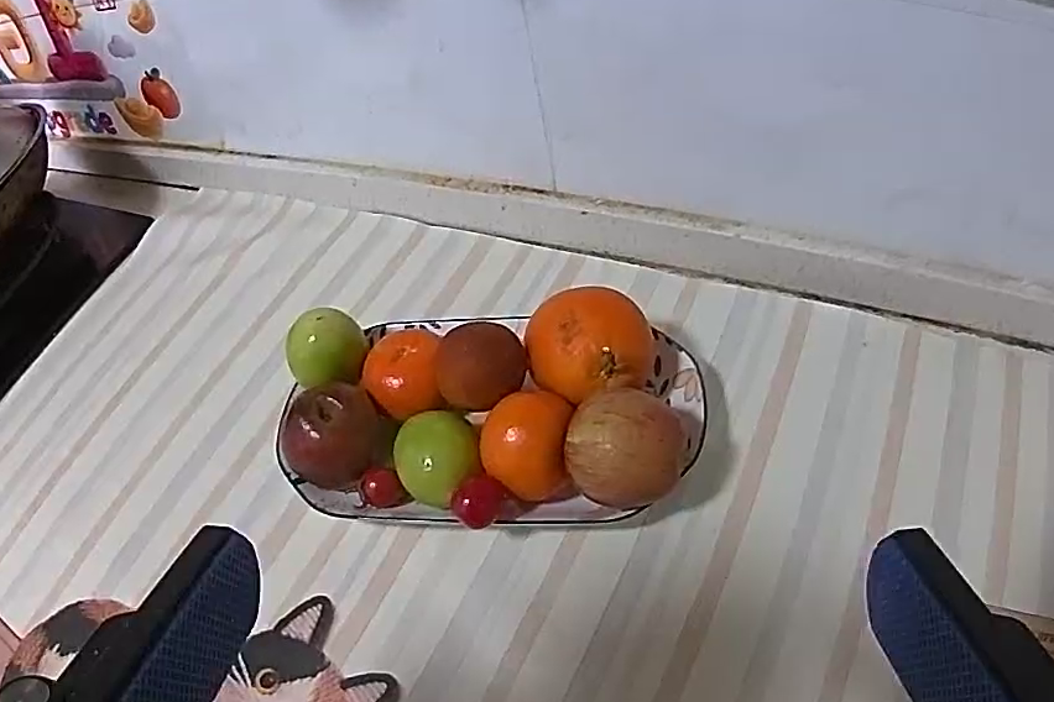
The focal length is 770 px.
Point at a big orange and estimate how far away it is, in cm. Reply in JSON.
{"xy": [589, 341], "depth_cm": 43.1}
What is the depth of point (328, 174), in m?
0.66
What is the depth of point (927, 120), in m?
0.41
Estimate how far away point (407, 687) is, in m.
0.38
